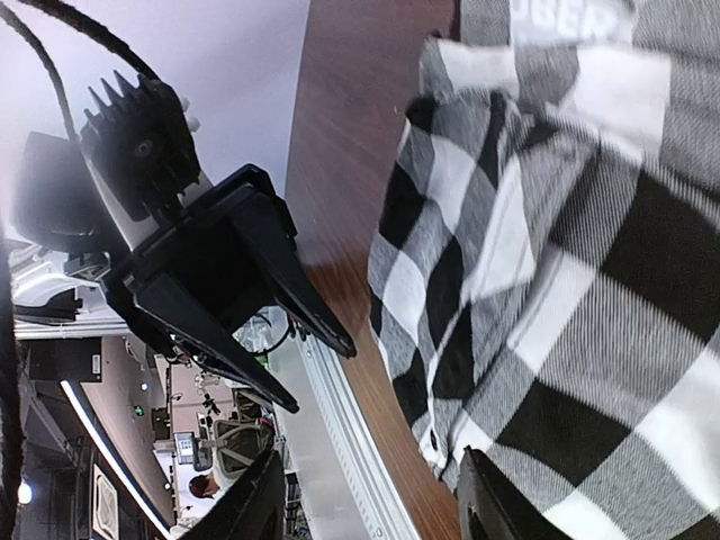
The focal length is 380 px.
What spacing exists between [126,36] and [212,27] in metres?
0.147

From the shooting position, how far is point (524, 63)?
13.2 cm

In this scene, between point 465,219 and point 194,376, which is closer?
point 465,219

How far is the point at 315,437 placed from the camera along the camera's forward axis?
57.3 centimetres

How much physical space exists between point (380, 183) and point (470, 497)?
10.42 inches

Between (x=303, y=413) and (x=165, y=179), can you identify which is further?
(x=303, y=413)

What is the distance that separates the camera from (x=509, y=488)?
2.70 inches

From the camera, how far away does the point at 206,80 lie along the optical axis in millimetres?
550

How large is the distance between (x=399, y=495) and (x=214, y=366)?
0.783 ft

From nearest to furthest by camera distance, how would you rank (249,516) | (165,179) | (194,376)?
1. (249,516)
2. (165,179)
3. (194,376)

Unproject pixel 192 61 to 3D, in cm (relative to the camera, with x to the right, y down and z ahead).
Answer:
(-28.5, -34.0, 52.2)

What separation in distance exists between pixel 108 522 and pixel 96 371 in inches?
179.31

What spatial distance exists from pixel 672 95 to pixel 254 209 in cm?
16.3

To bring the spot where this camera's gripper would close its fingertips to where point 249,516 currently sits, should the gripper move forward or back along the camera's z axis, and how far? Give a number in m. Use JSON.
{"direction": "back", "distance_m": 0.029}

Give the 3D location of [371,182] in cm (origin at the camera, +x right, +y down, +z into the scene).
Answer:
(0.6, -7.4, 33.0)

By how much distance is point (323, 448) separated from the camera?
533 mm

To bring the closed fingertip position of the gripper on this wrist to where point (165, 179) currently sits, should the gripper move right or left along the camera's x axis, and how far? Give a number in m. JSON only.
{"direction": "left", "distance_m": 0.075}

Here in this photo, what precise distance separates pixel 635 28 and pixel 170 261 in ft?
0.638

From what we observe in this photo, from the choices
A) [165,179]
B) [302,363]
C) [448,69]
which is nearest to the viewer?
[165,179]

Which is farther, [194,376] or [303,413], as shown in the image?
[194,376]

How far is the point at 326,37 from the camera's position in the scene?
424 millimetres

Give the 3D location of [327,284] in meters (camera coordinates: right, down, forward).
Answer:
(-0.046, 0.020, 0.464)

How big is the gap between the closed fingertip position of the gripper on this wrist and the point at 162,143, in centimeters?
12.2

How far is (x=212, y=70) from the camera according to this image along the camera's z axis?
1.783 ft

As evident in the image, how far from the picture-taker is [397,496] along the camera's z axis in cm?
31.3

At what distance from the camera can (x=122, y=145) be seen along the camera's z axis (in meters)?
0.101

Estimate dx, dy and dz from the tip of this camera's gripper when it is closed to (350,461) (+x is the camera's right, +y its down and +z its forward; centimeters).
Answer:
(-2.0, 17.9, 32.8)
